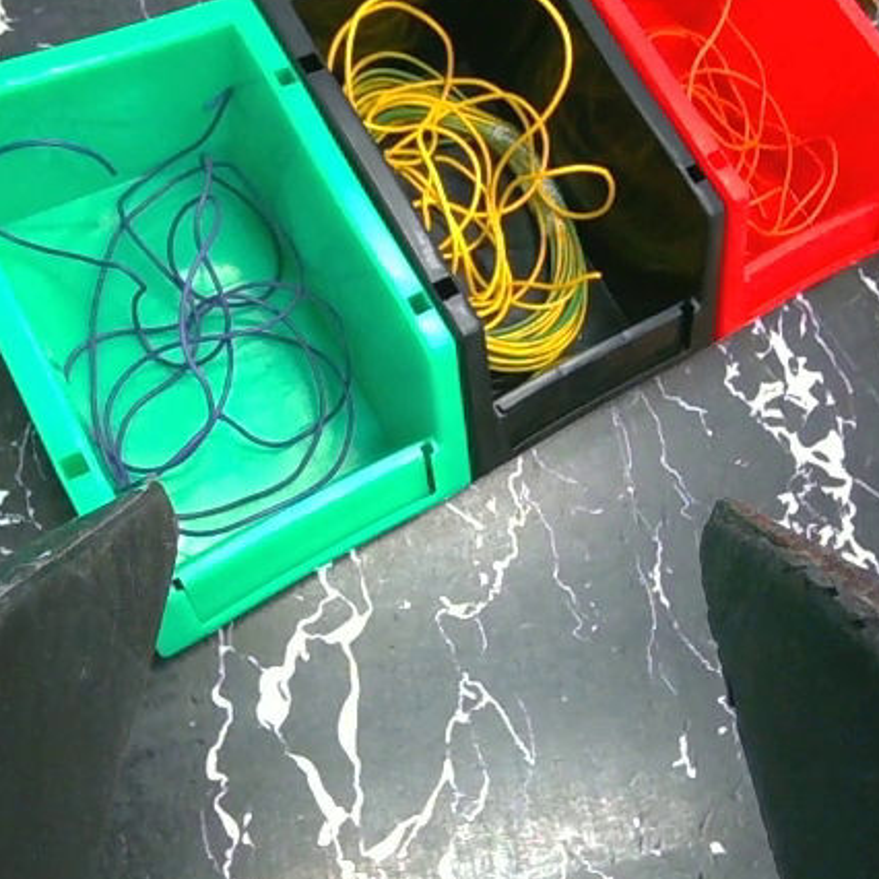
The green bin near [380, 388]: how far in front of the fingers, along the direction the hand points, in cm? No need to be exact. About 13 cm.
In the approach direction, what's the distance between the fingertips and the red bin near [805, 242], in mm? 208 mm or so.
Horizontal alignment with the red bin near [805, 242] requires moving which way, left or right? I'm going with right.
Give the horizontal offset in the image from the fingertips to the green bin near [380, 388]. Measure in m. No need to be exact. 0.02 m left, approximately.
